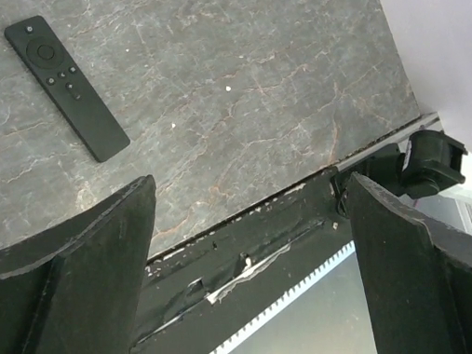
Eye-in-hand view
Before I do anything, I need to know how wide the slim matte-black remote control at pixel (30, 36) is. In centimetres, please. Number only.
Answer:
3.7
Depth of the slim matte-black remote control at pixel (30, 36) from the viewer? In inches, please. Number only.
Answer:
14.7
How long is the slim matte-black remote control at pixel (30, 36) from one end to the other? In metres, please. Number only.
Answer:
0.151
